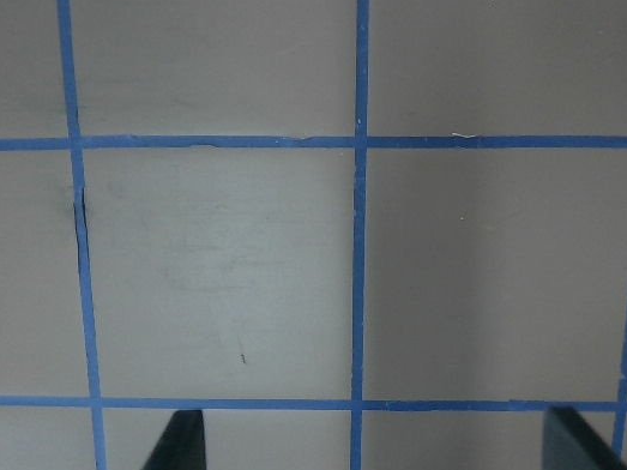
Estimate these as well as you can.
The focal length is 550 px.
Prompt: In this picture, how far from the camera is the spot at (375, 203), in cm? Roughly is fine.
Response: 47cm.

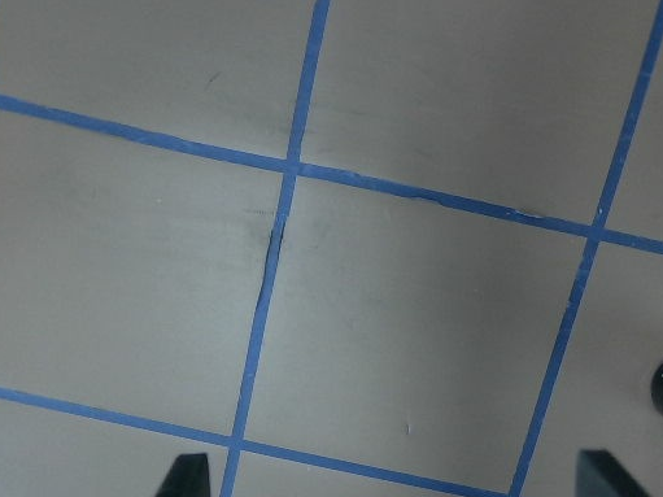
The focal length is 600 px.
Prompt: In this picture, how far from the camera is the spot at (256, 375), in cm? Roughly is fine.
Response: 50cm.

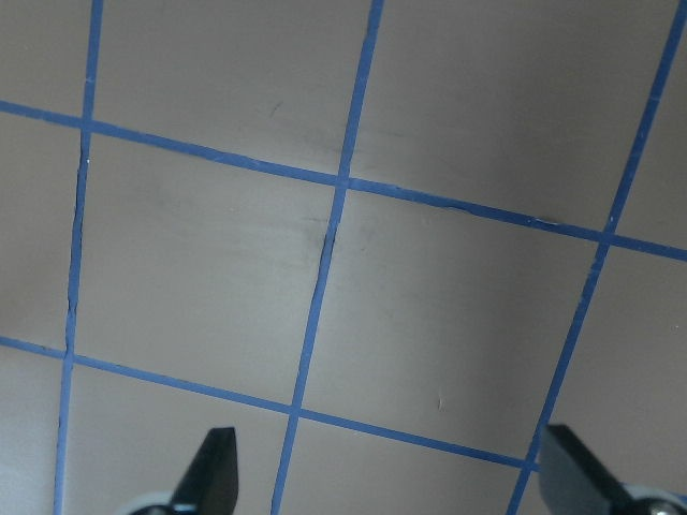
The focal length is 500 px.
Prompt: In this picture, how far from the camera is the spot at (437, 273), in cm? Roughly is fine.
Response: 46cm.

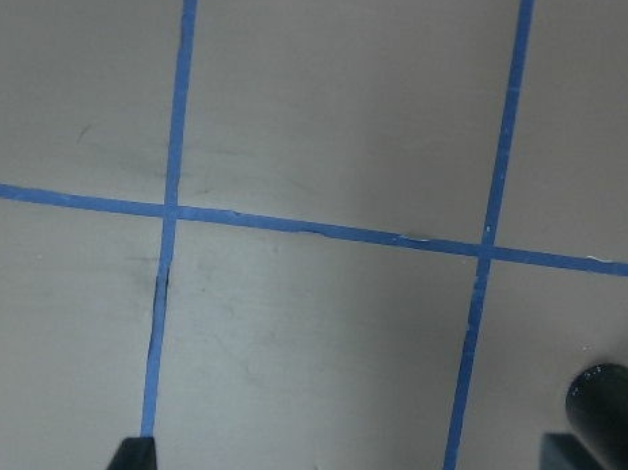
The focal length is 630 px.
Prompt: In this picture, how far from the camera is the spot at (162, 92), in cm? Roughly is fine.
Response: 46cm.

